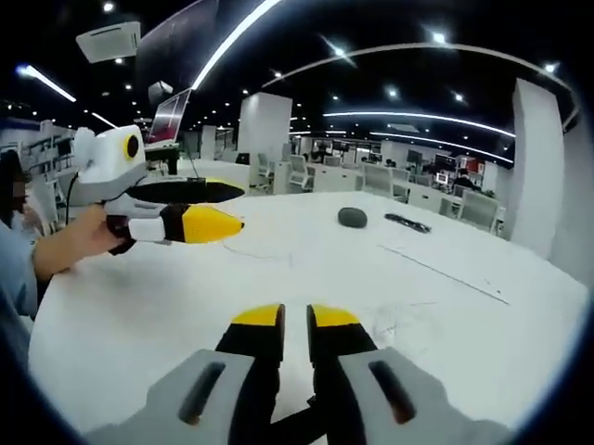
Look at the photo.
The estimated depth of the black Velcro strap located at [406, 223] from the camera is 0.51 meters.
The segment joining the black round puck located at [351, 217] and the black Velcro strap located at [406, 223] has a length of 0.19 meters.
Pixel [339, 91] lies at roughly 3.70 meters from the camera.
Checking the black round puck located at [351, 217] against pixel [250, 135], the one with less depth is the black round puck located at [351, 217].
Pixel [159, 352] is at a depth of 0.10 meters.
